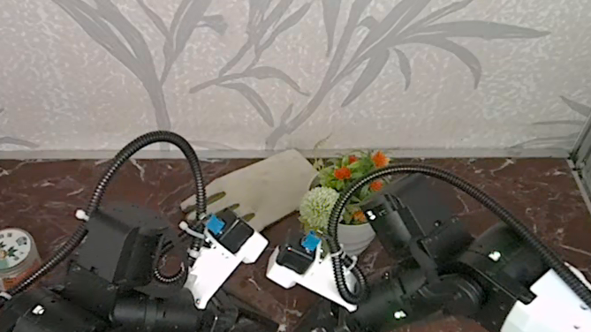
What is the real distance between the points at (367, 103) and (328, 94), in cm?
7.8
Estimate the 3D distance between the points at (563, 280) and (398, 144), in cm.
80.7
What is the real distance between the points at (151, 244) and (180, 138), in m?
0.103
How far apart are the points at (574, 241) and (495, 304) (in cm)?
72.0
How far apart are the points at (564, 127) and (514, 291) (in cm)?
88.0
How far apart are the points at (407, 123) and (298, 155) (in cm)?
21.8
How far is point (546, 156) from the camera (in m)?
1.274
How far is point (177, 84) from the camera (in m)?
1.170
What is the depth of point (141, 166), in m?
1.234
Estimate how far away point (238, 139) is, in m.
1.267
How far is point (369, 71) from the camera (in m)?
1.150
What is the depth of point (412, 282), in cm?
60.3
